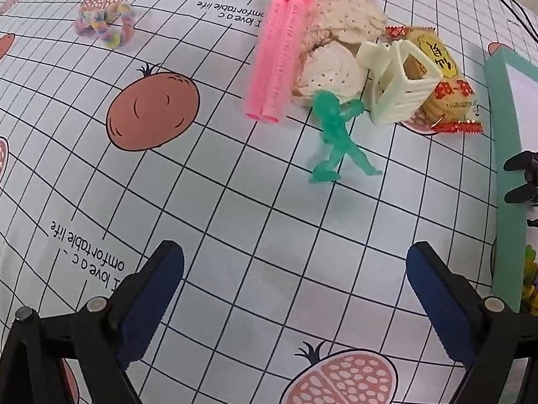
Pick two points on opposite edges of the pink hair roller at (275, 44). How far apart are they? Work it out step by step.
True span: about 2.7 cm
Opposite edges: (258, 41), (301, 50)
Span in pixels = sqrt((301 - 258)^2 + (50 - 41)^2) = 44 px
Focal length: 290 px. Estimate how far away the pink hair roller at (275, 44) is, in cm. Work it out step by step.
Depth = focal length * true span / span in pixels = 290 * 2.7 / 44 = 17.8 cm
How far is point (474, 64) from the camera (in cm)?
23.2
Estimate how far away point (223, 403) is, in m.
0.116
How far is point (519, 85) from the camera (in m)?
0.227
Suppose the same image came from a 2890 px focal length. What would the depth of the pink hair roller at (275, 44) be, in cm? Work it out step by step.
Depth = focal length * true span / span in pixels = 2890 * 2.7 / 44 = 177.3 cm
